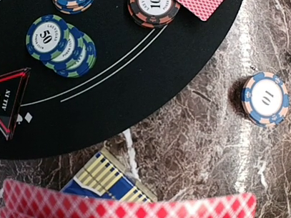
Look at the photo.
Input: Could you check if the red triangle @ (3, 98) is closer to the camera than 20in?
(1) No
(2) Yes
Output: (2) Yes
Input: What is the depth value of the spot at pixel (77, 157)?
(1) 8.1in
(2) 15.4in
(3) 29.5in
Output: (1) 8.1in
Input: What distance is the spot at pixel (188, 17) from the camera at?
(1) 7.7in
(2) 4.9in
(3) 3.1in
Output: (1) 7.7in
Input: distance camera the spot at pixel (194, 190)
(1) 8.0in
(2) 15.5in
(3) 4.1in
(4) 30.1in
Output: (1) 8.0in
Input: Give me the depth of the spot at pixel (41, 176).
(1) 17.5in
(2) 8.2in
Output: (2) 8.2in
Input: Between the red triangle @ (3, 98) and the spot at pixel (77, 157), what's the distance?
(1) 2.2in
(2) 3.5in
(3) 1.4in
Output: (2) 3.5in
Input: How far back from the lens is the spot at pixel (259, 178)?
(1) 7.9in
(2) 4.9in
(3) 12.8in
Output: (1) 7.9in
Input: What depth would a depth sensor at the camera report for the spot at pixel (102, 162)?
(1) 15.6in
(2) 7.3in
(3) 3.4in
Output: (2) 7.3in
